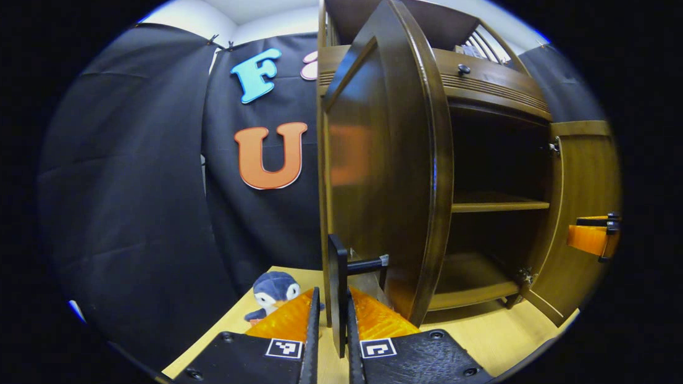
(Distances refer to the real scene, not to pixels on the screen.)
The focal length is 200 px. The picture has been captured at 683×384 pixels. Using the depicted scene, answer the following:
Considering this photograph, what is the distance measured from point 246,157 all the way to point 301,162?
0.221 m

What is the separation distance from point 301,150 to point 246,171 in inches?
9.06

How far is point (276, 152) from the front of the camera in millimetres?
721

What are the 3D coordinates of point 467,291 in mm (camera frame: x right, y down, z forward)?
(325, 280, 365)

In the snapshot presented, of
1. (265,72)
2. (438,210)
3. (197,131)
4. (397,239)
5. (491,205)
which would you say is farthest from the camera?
(265,72)

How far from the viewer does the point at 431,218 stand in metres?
0.091

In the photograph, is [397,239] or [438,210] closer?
[438,210]

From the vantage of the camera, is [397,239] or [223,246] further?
[223,246]

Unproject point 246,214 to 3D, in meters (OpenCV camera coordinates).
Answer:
(-0.377, 0.098, 0.717)

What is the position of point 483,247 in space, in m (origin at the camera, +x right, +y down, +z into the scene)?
(0.539, 0.229, 0.578)

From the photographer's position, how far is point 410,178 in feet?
0.353

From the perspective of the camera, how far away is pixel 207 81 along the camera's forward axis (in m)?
0.559

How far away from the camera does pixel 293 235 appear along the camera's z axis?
762mm

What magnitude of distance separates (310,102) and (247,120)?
0.266m

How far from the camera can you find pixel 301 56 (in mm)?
682

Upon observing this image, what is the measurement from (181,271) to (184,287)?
74 millimetres

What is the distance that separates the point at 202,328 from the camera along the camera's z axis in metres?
0.458

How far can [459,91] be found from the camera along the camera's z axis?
26.4 centimetres

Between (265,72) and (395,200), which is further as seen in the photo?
(265,72)

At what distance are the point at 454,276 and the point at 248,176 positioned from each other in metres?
0.806

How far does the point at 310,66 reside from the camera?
686mm

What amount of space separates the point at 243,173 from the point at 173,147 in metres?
0.309

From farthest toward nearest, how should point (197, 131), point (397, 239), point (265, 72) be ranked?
point (265, 72) → point (197, 131) → point (397, 239)
